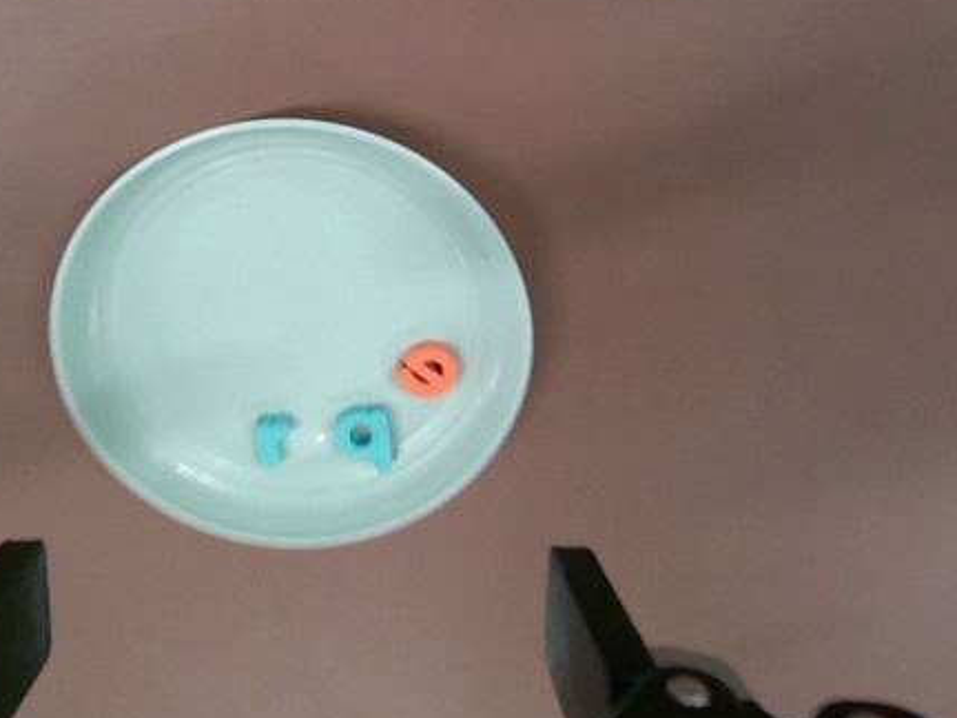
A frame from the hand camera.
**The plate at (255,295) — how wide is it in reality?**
Around 19.8 cm, I'd say.

